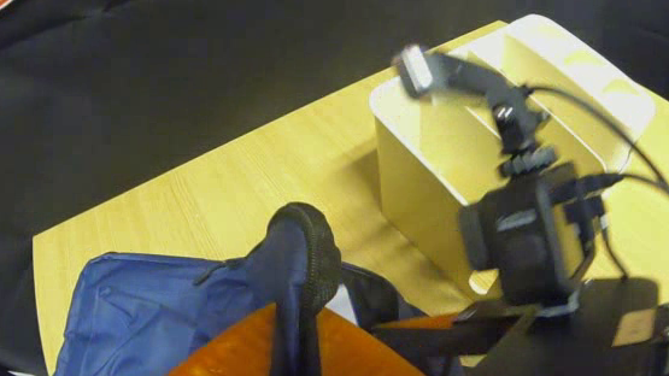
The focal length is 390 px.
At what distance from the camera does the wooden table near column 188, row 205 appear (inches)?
Approximately 21.5 in.
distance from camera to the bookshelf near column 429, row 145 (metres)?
Approximately 0.481 m.
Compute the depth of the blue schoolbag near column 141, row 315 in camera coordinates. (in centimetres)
Approximately 33.3 cm.
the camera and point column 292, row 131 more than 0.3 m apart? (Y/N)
Y.
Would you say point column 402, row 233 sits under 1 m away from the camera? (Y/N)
Y.
